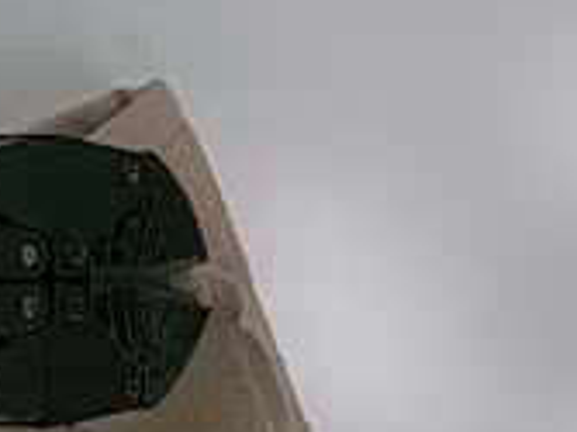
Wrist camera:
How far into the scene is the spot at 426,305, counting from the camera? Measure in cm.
44.4
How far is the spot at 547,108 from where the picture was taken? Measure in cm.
50.0
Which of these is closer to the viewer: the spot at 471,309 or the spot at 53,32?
spot at 53,32
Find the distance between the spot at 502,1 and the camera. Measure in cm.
45.2
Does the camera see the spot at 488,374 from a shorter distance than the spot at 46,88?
no
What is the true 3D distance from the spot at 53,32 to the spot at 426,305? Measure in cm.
25.3
